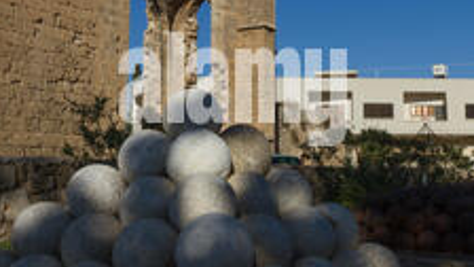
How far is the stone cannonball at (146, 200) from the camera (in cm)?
284.4
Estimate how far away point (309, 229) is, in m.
3.014
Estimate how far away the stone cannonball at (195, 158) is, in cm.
299.8
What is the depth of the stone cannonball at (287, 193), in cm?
325.0
